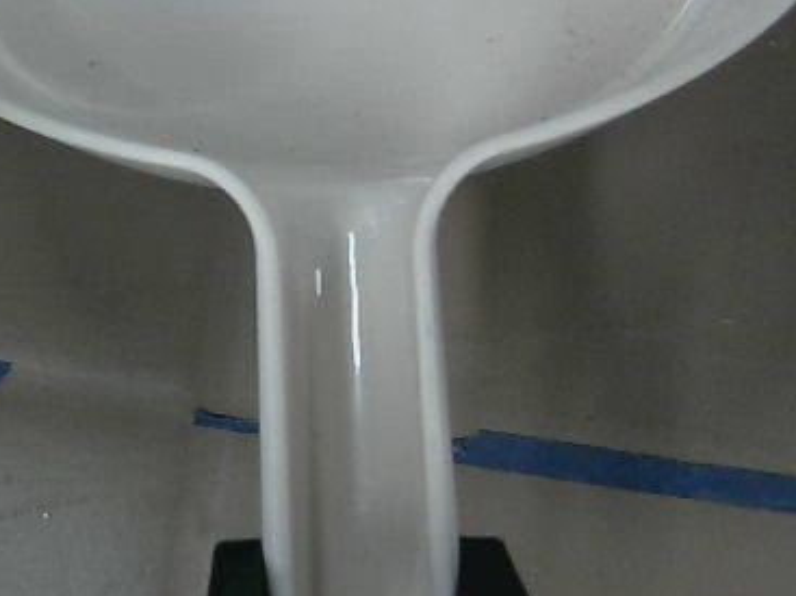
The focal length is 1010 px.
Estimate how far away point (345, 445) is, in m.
0.16
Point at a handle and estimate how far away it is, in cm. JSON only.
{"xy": [356, 445], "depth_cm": 16.0}
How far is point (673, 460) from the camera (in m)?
0.27
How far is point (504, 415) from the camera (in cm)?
26.8
